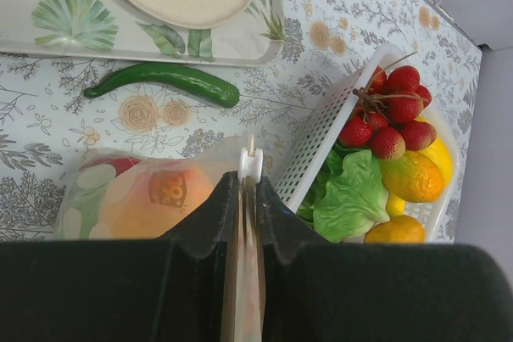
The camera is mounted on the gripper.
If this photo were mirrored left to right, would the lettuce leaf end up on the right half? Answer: No.
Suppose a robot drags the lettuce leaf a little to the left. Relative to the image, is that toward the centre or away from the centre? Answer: Toward the centre.
